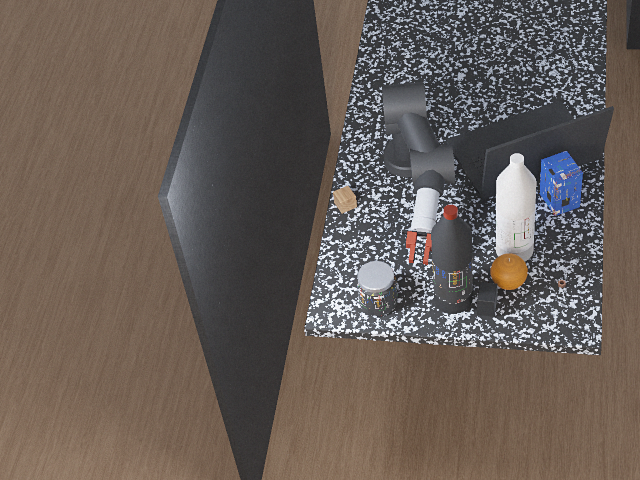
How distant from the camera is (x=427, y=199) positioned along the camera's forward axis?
296.7 cm

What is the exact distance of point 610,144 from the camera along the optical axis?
173.97 inches

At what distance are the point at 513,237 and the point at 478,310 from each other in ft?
0.611

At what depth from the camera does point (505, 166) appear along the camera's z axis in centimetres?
304.9

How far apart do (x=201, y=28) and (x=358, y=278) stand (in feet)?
7.789

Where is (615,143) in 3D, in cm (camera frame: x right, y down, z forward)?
(101.3, -33.1, 441.9)

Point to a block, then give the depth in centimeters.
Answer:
(487, 299), 288.1 centimeters

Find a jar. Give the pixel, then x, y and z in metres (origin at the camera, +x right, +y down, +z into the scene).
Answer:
(377, 288), at (0.128, 0.108, 2.874)

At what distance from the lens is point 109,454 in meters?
3.822

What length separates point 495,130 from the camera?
3273 millimetres

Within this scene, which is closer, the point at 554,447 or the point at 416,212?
the point at 416,212

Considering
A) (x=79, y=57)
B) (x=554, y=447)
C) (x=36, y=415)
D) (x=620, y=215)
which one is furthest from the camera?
(x=79, y=57)

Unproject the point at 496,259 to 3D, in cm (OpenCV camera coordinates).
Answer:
(40.2, 4.4, 293.9)

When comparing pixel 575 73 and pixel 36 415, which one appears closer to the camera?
pixel 575 73

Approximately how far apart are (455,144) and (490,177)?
22.0cm

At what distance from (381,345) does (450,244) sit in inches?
49.92

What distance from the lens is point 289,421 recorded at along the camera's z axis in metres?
3.834

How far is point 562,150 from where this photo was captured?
308.6cm

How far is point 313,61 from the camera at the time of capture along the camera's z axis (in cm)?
417.3
